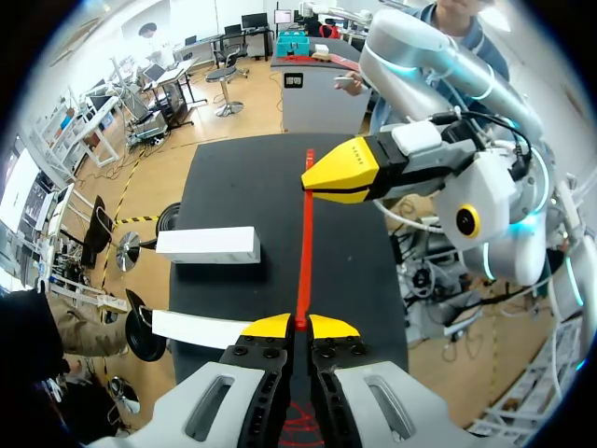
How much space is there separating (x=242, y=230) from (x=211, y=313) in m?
0.25

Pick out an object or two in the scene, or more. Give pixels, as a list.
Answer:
- thin red tape strip (306, 252)

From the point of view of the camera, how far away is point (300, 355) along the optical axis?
0.44 meters

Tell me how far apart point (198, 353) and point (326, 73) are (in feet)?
6.19

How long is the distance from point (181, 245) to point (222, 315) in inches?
8.45

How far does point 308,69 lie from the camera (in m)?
1.20

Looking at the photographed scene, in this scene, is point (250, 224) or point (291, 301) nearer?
point (291, 301)

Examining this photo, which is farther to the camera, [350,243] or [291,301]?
[350,243]

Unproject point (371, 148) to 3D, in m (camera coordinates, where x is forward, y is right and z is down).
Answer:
(0.109, 0.042, -0.050)

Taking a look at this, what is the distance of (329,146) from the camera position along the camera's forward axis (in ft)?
2.42

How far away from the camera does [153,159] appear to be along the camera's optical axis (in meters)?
1.72

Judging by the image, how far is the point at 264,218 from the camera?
0.59m

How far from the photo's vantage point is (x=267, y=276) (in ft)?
1.71

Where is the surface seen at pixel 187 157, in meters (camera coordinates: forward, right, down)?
(1.713, -1.216, -0.771)

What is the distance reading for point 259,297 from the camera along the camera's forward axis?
1.631 feet

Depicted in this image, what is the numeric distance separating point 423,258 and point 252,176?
3.457 ft

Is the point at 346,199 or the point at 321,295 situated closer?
the point at 346,199

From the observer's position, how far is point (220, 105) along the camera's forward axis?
213.6 centimetres
